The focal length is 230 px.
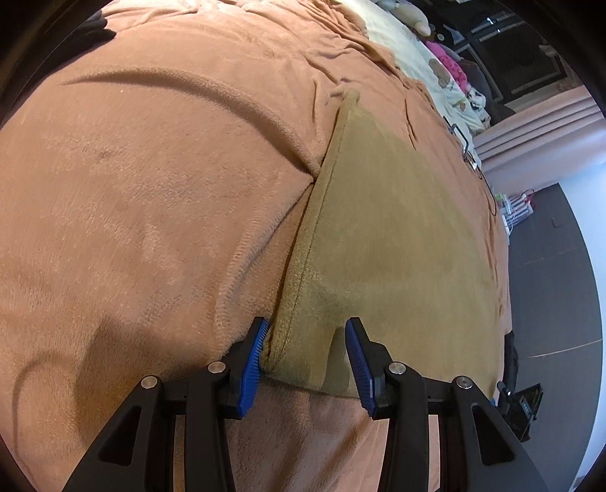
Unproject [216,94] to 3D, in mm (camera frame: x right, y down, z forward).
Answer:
(-61, -117, 121)

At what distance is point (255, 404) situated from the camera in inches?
3.90

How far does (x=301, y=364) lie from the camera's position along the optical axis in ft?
0.370

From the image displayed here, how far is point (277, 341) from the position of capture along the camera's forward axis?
0.353 feet

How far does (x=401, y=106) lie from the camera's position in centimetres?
36.2

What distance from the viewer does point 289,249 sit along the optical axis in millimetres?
132

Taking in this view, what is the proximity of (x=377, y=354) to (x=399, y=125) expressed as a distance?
40.0 cm

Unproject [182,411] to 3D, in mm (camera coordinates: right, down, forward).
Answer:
(-42, 52, 61)

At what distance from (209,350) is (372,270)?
0.400 ft

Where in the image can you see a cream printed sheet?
(428,57)

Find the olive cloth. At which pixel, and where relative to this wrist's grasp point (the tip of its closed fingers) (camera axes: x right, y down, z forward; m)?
(386,235), offset (0.071, -0.058, 0.059)

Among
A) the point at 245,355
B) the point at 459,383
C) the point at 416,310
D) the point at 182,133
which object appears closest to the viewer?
the point at 459,383

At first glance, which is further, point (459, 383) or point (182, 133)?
point (182, 133)

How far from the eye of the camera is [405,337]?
0.583 ft

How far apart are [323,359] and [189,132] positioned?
0.155m

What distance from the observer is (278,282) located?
12.3 cm

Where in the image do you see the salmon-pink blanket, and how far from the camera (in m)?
(152, 212), 0.093 m

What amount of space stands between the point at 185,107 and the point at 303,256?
0.411 feet

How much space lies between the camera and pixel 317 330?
4.85 inches

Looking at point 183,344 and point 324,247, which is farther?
point 324,247
